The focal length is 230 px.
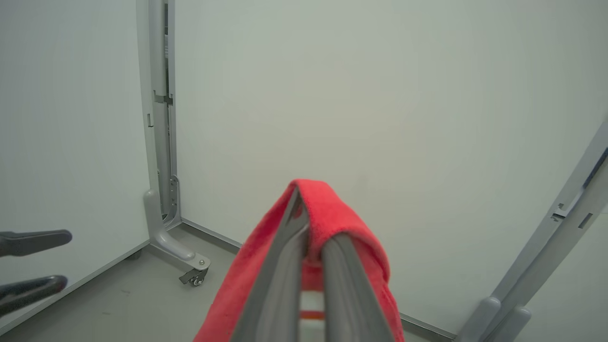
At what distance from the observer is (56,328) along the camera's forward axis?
0.515 m

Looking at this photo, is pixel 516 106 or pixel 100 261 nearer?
pixel 516 106

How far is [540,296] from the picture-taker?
19.87 inches

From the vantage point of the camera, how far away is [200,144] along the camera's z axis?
2.333ft

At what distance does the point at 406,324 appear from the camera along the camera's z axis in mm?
685

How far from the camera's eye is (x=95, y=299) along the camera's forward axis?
23.68 inches

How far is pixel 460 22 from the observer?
1.310 ft

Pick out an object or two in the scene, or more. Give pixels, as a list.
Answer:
- red cloth (332, 213)

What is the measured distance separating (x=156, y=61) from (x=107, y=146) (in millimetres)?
244

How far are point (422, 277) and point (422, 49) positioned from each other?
0.534m

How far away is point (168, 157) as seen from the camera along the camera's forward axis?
2.471ft

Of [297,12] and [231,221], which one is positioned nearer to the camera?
[297,12]

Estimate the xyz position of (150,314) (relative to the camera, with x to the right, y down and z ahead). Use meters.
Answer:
(-0.401, 0.378, 0.595)

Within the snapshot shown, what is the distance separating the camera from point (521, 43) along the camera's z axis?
1.246ft

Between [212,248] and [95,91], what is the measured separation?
596mm

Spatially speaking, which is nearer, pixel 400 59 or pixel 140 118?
pixel 400 59

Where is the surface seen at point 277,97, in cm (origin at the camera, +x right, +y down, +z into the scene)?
(-6.3, -18.1, 57.3)

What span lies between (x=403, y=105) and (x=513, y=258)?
0.424 m
